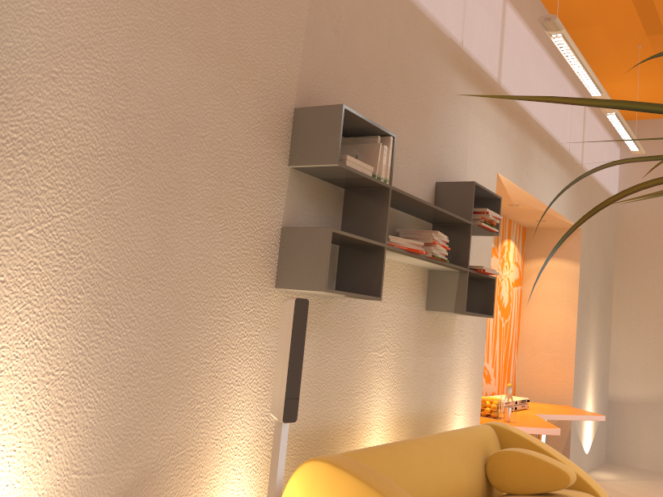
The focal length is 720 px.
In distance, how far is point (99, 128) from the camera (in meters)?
2.25

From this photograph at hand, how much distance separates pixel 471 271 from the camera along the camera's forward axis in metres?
4.24

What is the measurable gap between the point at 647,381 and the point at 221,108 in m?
7.54

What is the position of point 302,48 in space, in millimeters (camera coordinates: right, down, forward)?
(-127, -886, 3161)

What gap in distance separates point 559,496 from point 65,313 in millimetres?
2884

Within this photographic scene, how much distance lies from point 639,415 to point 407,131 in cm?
622

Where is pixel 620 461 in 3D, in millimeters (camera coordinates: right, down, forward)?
(3489, 2575, 8636)

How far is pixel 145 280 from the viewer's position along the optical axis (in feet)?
7.99

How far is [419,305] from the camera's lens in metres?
4.23

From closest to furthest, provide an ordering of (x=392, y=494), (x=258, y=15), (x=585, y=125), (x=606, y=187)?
(x=392, y=494) → (x=258, y=15) → (x=585, y=125) → (x=606, y=187)

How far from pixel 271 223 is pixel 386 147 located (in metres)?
0.71

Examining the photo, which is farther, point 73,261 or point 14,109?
point 73,261

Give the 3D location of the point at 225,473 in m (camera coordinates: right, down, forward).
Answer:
(-0.41, 0.87, 2.81)

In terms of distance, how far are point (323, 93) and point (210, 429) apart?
1.57 metres

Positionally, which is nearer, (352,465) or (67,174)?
(67,174)

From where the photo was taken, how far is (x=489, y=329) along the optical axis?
694 centimetres

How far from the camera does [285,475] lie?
3146mm

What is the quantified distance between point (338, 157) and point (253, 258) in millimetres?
541

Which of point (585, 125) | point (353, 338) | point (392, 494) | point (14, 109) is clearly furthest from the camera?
point (585, 125)

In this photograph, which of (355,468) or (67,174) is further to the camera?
(355,468)

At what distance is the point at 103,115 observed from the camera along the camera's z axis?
2269mm

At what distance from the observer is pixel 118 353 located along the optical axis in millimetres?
2353

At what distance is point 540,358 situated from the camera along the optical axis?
7.57 metres
